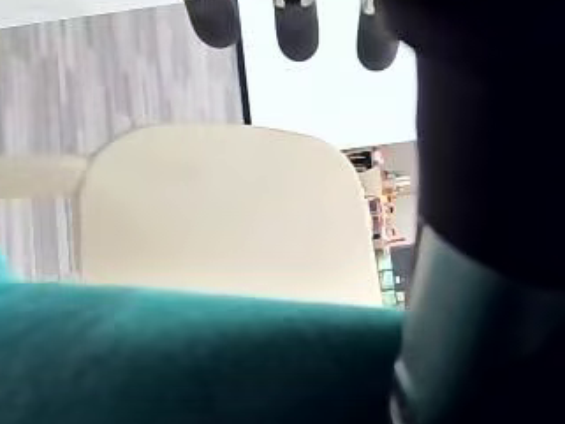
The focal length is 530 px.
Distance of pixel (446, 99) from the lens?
0.046 m
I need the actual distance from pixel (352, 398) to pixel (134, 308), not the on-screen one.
0.037 m
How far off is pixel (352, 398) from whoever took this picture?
0.069 m
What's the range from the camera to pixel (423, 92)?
0.048 m
